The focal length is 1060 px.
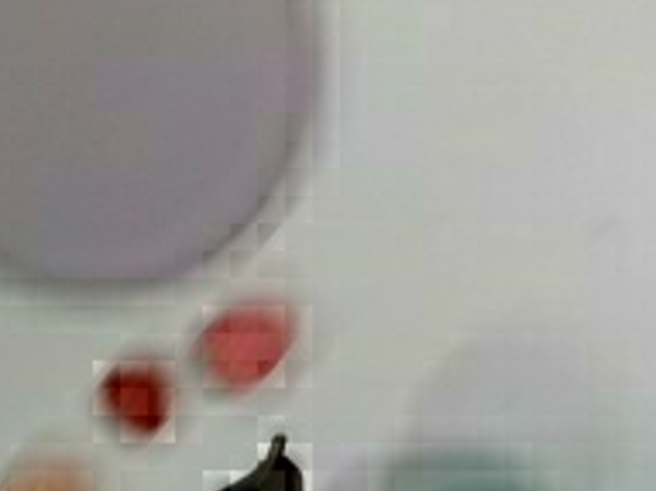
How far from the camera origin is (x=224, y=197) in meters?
0.57

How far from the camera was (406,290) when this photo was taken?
1.920ft

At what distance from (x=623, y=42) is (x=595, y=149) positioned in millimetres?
63

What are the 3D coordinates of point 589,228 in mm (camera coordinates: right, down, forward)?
(146, -10, 594)

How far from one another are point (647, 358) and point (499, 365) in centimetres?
8.3

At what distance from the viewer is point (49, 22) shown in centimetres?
54.6

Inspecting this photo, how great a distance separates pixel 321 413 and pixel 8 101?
0.23 meters

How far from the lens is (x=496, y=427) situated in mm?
576

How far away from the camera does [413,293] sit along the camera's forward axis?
1.919 ft

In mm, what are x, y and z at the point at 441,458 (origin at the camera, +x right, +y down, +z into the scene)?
(62, 116, 569)

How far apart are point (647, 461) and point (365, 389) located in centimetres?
16.1

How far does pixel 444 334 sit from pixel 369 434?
69 millimetres

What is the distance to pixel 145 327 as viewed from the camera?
0.57m

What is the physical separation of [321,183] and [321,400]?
0.393 ft

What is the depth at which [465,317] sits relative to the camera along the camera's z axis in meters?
0.58

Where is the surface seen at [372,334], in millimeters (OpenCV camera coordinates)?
(25, 49, 579)

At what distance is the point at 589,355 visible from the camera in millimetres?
584

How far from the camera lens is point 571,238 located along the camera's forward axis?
1.944 feet
